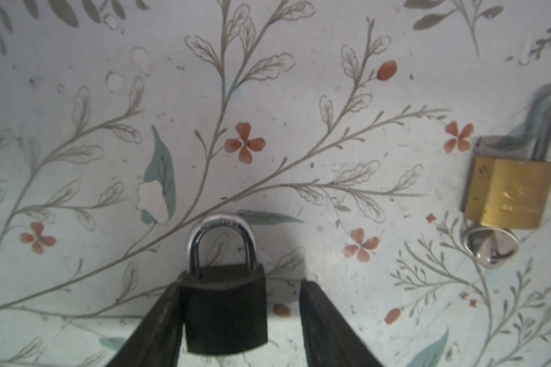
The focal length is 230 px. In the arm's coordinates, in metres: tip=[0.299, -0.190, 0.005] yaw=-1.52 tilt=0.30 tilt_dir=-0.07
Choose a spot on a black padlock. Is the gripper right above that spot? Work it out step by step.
Black padlock: at (224, 312)
Spot straight below the gripper: (241, 296)
Gap right in the picture ≈ -0.007 m
Gap up in the picture ≈ 0.003 m
Picture right, in the arm's axes = (cos(yaw), sin(yaw)) = (cos(-1.52), sin(-1.52)) = (0.051, -0.999)
Picture up, in the arm's axes = (-sin(yaw), cos(yaw)) = (0.999, 0.051)
Move = gap right * picture right + gap up * picture up = -0.007 * (0.051, -0.999) + 0.003 * (0.999, 0.051) = (0.003, 0.007) m
New position = tip + move = (0.299, -0.190) + (0.003, 0.007) = (0.302, -0.183) m
Length of the move = sqrt(0.003^2 + 0.007^2) = 0.008 m
Lined up (within 0.02 m)? 0.008 < 0.02, so yes
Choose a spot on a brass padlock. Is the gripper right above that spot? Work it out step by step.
Brass padlock: at (509, 196)
Spot straight below the gripper: (241, 296)
Gap right in the picture ≈ 0.098 m
Gap up in the picture ≈ 0.039 m
Picture right, in the arm's axes = (cos(yaw), sin(yaw)) = (cos(-1.52), sin(-1.52)) = (0.051, -0.999)
Picture up, in the arm's axes = (-sin(yaw), cos(yaw)) = (0.999, 0.051)
Move = gap right * picture right + gap up * picture up = 0.098 * (0.051, -0.999) + 0.039 * (0.999, 0.051) = (0.044, -0.096) m
New position = tip + move = (0.299, -0.190) + (0.044, -0.096) = (0.343, -0.286) m
Length of the move = sqrt(0.044^2 + (-0.096)^2) = 0.106 m
Lined up (within 0.02 m)? 0.106 >= 0.02, so no
